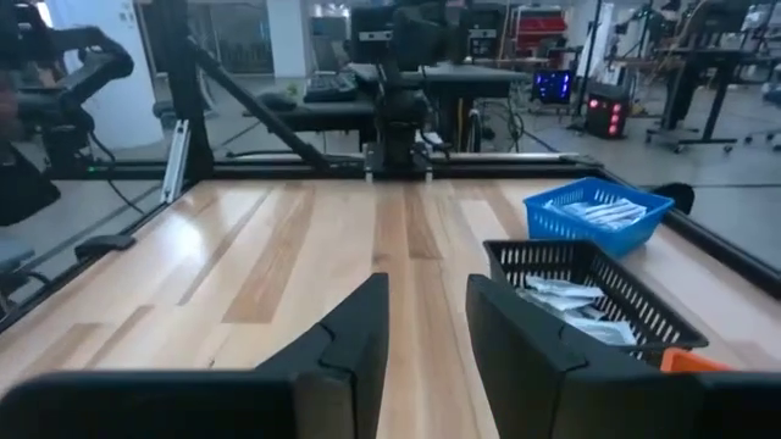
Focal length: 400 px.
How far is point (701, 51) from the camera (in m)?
3.45
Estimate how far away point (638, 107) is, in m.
4.14
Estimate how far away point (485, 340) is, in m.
0.09
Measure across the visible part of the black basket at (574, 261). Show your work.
Actual span: about 17.0 cm
Edges: (506, 241), (702, 347)
Apparent span = sqrt((702 - 506)^2 + (347 - 241)^2) = 223 px
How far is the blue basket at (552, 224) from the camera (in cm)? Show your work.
Actual span: about 14.6 cm
Edges: (526, 200), (654, 228)
Apparent span = sqrt((654 - 526)^2 + (228 - 200)^2) = 131 px
Depth = focal length * actual span / apparent span = 400 * 14.6 / 131 = 44.6 cm
